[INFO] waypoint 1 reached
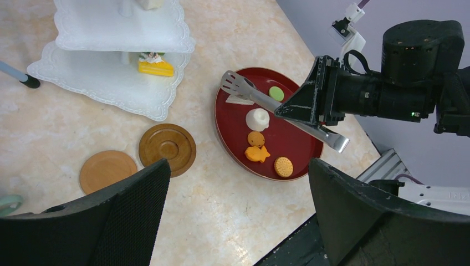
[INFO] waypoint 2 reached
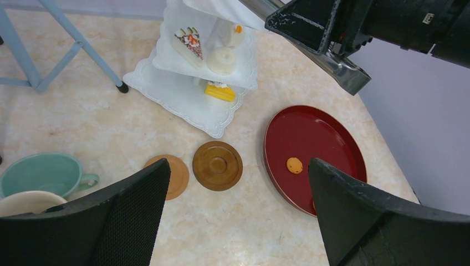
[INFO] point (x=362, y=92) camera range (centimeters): 87.9
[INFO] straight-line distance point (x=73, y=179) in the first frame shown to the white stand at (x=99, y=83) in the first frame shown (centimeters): 18.8
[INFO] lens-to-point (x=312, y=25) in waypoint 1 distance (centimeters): 82.3
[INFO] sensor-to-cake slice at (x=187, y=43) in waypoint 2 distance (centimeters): 42.7
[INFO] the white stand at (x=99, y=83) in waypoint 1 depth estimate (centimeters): 46.6
